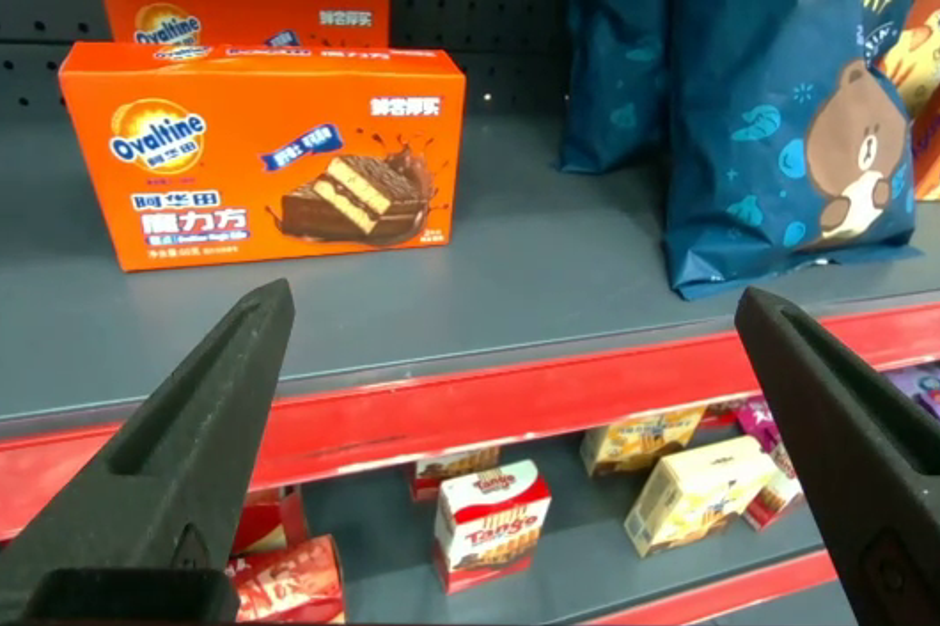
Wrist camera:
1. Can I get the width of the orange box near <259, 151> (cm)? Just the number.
10.6
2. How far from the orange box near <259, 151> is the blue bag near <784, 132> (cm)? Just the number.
27.3
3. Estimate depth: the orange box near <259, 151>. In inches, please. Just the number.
11.1
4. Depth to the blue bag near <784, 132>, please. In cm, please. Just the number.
31.1
